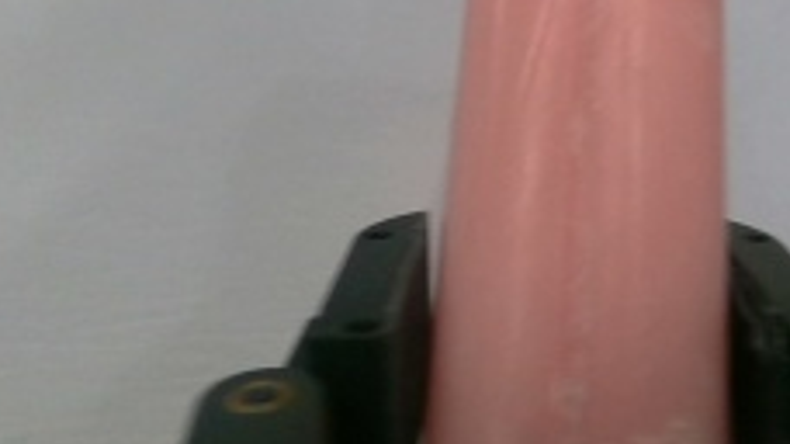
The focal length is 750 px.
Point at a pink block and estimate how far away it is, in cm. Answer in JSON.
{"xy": [576, 431], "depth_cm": 7.9}
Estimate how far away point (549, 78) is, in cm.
8.9
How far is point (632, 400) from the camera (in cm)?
8.0
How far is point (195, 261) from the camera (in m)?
0.123
